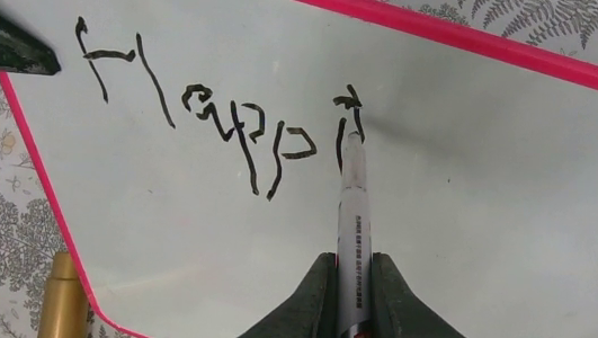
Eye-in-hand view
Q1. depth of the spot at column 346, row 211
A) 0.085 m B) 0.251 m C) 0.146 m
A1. C)

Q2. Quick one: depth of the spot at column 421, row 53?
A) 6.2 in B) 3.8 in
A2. A)

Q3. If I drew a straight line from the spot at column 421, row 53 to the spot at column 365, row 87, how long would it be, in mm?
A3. 24 mm

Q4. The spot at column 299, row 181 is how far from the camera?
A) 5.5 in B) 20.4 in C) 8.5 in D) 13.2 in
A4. C)

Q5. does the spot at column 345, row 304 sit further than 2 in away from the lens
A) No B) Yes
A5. B)

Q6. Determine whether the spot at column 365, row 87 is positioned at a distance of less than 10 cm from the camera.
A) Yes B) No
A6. B)

